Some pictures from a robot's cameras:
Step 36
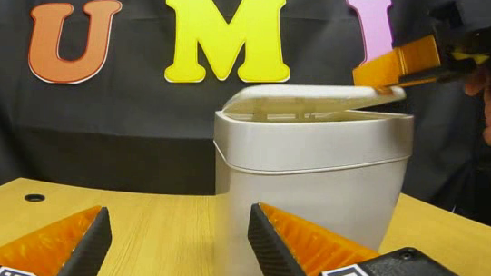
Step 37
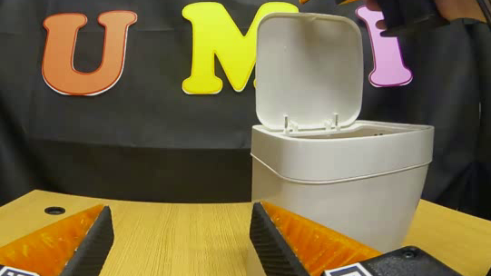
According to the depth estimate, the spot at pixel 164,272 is 16 inches from the camera.
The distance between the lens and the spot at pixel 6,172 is 26 inches.
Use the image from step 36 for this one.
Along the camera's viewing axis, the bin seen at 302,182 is 9 inches out.
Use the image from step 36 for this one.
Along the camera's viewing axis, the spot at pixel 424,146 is 31 inches out.
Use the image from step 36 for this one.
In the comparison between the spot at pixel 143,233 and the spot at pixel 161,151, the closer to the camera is the spot at pixel 143,233.
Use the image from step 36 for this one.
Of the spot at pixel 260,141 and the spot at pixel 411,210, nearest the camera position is the spot at pixel 260,141.
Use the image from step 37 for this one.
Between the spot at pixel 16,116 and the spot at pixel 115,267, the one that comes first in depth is the spot at pixel 115,267.
